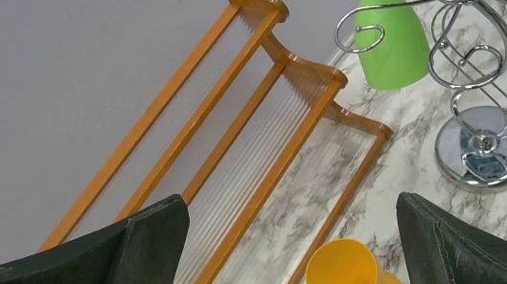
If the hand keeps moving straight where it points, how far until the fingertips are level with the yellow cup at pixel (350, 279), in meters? Something like 0.108 meters.
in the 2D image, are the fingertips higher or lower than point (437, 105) The fingertips are lower in the 2D image.
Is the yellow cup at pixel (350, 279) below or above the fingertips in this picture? The yellow cup at pixel (350, 279) appears below the fingertips in the picture.
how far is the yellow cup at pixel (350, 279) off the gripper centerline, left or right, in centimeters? Something like 6.1 centimeters to the right.
